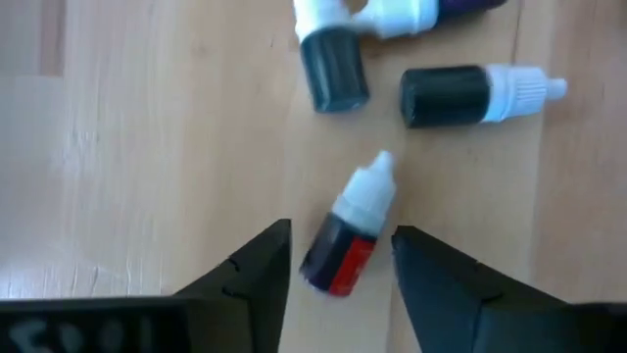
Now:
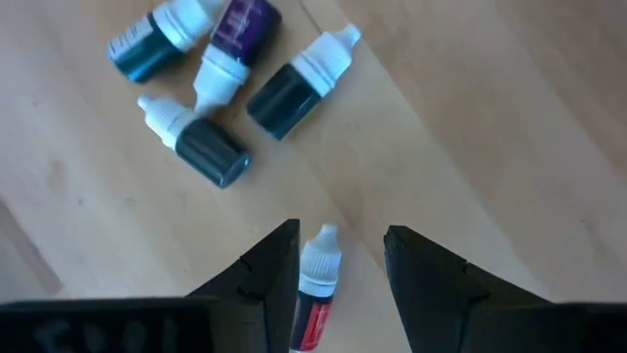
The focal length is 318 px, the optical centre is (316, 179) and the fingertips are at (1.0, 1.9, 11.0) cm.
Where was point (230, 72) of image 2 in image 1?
[422, 11]
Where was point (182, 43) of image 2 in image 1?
out of view
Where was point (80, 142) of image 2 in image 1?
out of view
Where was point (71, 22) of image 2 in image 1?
out of view
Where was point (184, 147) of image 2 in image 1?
[314, 46]
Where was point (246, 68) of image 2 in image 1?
[435, 19]
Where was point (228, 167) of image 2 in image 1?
[340, 96]
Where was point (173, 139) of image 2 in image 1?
[309, 29]
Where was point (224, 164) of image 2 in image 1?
[338, 88]
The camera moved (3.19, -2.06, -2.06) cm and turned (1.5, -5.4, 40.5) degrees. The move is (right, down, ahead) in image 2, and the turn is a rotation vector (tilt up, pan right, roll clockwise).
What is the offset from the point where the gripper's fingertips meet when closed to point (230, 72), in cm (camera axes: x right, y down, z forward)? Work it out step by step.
Same point in image 1: (422, 11)
Lens distortion: small
With the camera's turn undone = (422, 11) rotated by (-1.5, 5.4, -40.5) degrees = (318, -20)
Parallax in y = -20 − 72 = -92 px
Pixels from centre = -20 − 179 = -199 px
Depth = (focal length × move down − pixels from centre × move ahead) / parallax = (318 × (-2.06) − (-199) × (-2.06)) / (-92) = (-655.08 − 409.94) / (-92) = -1065.02 / (-92) = 11.6 cm
Right of the camera = (x − centre x) × depth / focal length = (230 − 316) × 11.6 / 318 = -3.1 cm
Down from the camera = (y − centre y) × depth / focal length = (72 − 179) × 11.6 / 318 = -3.9 cm
From the fingertips = (right, down, depth) − fingertips = (-3.1, -3.9, 11.6) − (1.0, 1.9, 11.0) = (-4.1, -5.8, 0.6) cm
Is that point where the fingertips would close? no
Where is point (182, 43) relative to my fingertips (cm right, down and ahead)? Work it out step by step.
Same point in image 1: out of view, so can't triangulate
Depth by eye ≈ 12.0 cm
Right of the camera = (x − centre x) × depth / focal length = (182 − 316) × 12.0 / 318 = -5.1 cm
Down from the camera = (y − centre y) × depth / focal length = (43 − 179) × 12.0 / 318 = -5.1 cm
From the fingertips = (right, down, depth) − fingertips = (-5.1, -5.1, 12.0) − (1.0, 1.9, 11.0) = (-6.1, -7.0, 1.0) cm
Is that point where the fingertips would close? no
